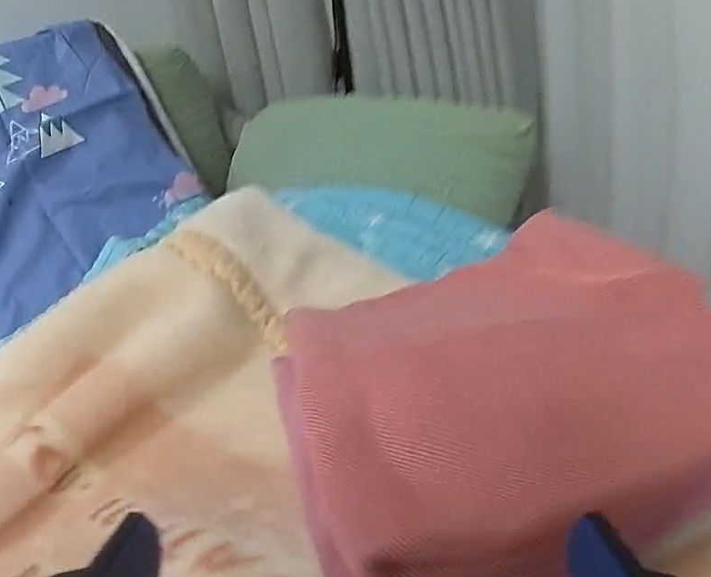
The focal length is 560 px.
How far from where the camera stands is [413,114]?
0.737 m

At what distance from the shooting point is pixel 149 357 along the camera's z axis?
16.66 inches

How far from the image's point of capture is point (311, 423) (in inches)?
8.32

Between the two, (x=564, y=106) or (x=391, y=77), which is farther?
(x=391, y=77)

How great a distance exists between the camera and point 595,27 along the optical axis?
26.20 inches

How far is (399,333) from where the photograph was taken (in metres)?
0.258

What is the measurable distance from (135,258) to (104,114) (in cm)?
52.9

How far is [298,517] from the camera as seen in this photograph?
0.873 ft

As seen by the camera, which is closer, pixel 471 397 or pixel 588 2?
pixel 471 397

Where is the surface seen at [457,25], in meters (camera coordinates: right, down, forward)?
(0.152, -0.405, 0.773)

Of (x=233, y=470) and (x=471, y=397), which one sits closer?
(x=471, y=397)

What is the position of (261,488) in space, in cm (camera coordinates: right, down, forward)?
(-5.6, 11.6, 30.8)

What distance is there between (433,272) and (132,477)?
1.153 feet

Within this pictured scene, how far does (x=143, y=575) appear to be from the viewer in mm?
90

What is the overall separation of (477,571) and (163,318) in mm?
368

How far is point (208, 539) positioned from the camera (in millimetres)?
262

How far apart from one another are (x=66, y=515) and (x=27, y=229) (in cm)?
59.5
